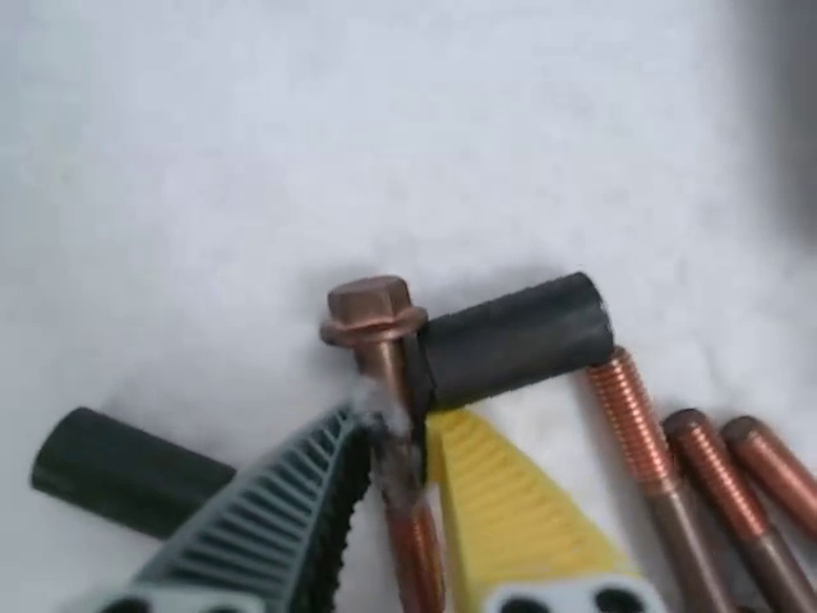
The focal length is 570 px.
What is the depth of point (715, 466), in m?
0.118
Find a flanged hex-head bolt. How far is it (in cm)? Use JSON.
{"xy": [372, 313], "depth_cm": 10.5}
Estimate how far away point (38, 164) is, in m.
0.126
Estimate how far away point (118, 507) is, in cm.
10.9
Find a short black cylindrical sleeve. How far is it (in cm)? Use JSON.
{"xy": [511, 337], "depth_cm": 10.9}
